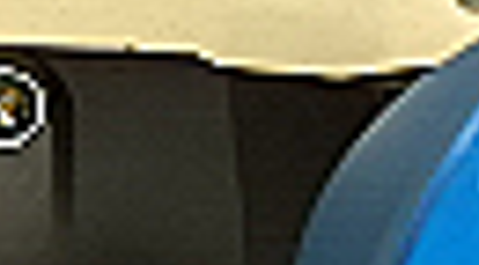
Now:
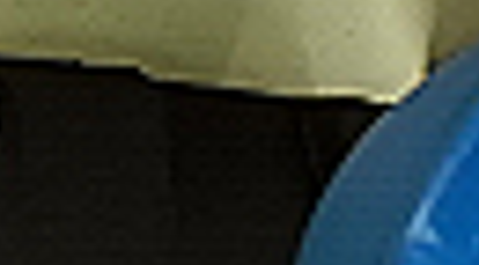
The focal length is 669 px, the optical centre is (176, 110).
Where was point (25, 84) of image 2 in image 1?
[78, 72]
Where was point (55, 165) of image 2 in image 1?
[110, 157]
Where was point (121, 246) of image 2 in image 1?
[183, 242]
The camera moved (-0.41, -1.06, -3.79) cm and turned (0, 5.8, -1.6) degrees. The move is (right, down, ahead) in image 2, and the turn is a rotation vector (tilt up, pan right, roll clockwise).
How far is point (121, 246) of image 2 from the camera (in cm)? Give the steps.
Match in image 1: (183, 242)
Lens distortion: small
With the camera's turn undone = (183, 242) rotated by (0, -5.8, 1.6) degrees = (111, 242)
Parallax in x = 111 - 121 = -10 px
Pixels from centre = 111 - 176 = -65 px
Depth = (focal length * move right - pixels from centre * move ahead) / parallax = (669 * (-0.41) - (-65) * (-3.79)) / (-10) = (-274.29 - 246.35) / (-10) = -520.64 / (-10) = 52.1 cm
